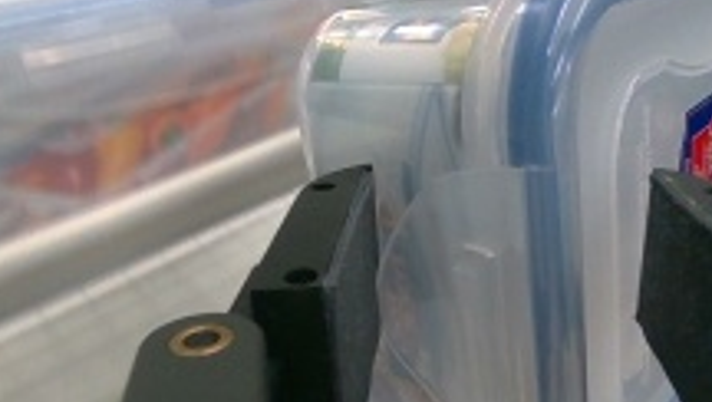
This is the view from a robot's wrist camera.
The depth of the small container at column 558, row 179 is 9.7 centimetres.
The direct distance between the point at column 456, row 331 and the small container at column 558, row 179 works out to 3.6 centimetres.
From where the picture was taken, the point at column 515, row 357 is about 10.9 centimetres away.
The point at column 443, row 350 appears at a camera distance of 12.6 centimetres.
